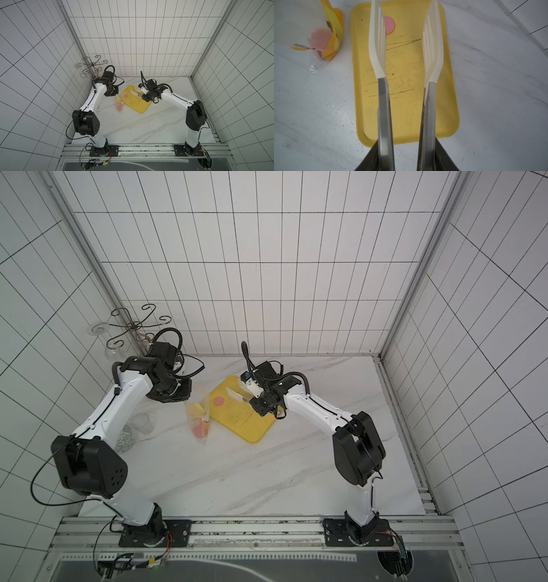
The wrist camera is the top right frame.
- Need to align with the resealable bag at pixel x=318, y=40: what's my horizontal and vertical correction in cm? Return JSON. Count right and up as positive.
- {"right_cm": -15.5, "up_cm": 8.0}
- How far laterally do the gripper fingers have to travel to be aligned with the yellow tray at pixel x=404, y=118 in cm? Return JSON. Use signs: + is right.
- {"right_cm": -0.6}
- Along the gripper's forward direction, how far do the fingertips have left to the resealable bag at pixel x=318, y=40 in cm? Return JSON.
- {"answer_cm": 11.7}
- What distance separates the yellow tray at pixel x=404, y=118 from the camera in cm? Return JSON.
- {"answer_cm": 21.6}
